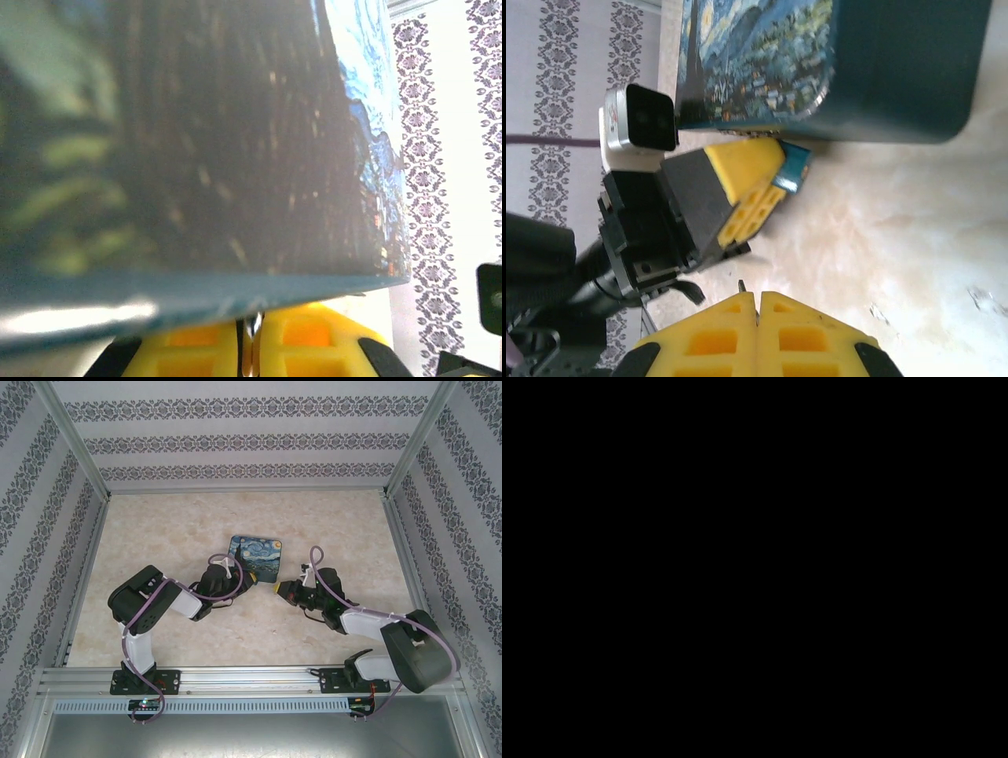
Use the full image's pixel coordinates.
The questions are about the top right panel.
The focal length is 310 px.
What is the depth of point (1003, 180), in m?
0.109
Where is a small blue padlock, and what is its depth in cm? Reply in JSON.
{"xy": [794, 166], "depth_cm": 16.7}
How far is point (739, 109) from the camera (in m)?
0.130
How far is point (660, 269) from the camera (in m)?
0.172
